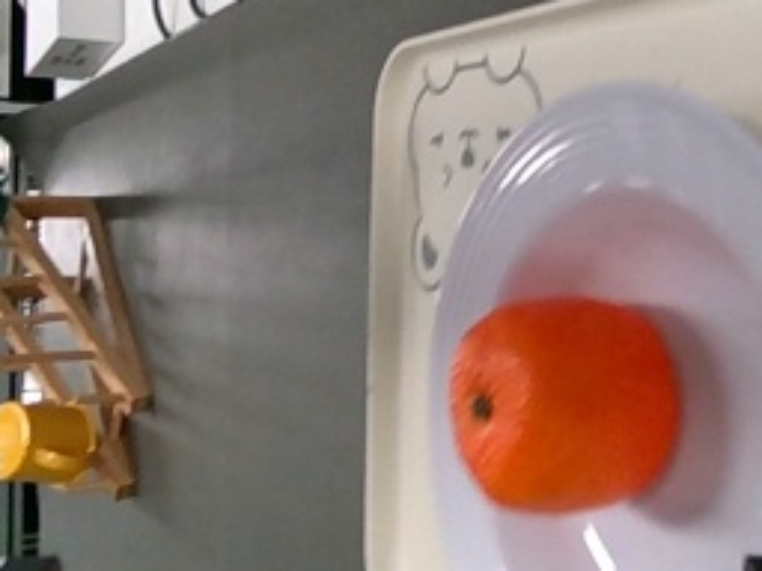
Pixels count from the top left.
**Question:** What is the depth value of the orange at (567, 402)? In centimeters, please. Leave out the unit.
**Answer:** 33.3

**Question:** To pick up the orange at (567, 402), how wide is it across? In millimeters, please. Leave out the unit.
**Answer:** 72

